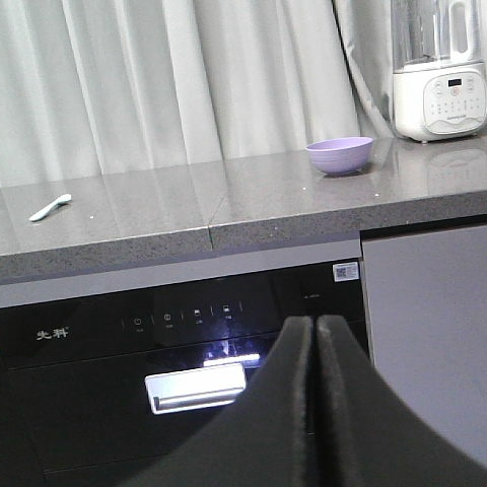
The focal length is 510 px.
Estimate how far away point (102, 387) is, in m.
0.854
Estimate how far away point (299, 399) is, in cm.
8.2
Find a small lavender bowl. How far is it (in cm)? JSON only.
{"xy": [335, 156], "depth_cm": 94.6}
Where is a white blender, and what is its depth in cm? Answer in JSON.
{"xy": [439, 68], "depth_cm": 115.4}
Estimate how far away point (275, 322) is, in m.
0.836
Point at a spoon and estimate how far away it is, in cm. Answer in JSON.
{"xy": [65, 198], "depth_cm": 106.1}
